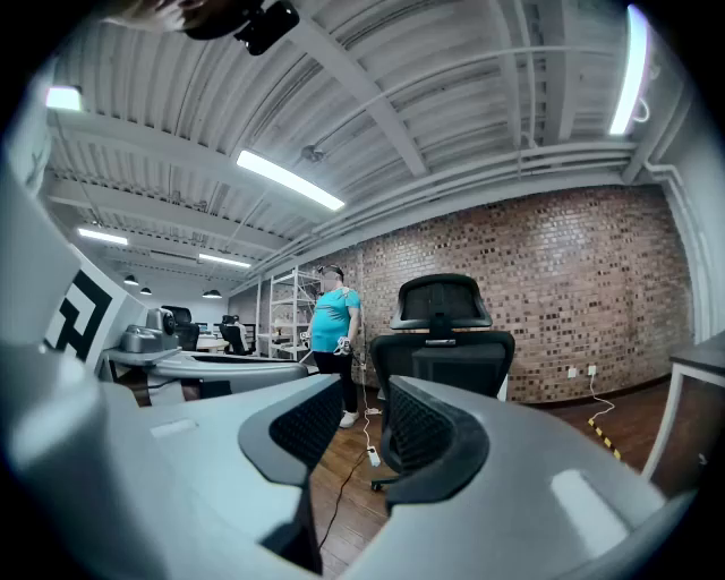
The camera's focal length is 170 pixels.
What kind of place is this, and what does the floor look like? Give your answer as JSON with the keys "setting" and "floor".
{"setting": "indoor office or workshop space", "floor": "brown, wood-look"}
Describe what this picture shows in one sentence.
A wide-angle view past two dark-tipped gripper fingers shows a person in a bright blue top standing near a black office chair, with a brick wall behind them and long ceiling lights overhead.
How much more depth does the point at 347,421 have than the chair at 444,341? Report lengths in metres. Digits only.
0.96
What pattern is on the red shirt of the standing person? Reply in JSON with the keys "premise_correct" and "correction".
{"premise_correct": false, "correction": "The standing person's shirt is turquoise blue, not red."}
